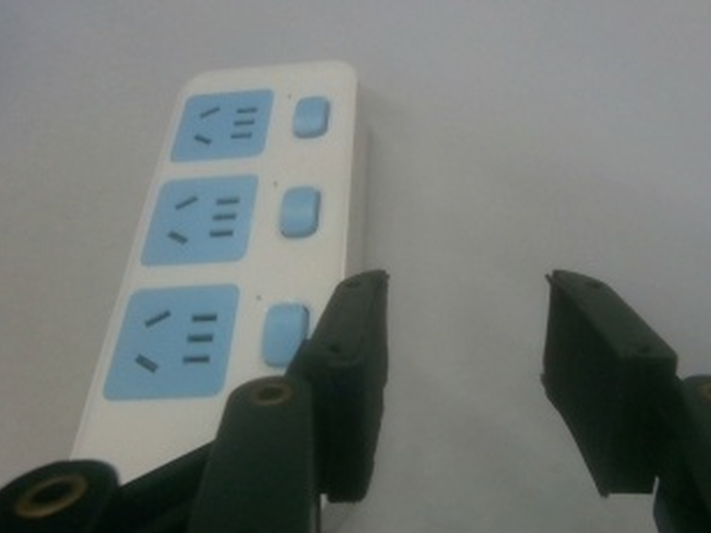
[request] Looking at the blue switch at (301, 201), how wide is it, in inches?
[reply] 0.5 inches.
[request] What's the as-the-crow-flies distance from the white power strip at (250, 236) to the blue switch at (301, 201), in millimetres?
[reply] 19 millimetres.
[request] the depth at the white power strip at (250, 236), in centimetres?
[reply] 15.3 centimetres.
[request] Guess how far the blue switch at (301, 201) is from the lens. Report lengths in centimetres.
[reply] 15.4 centimetres.
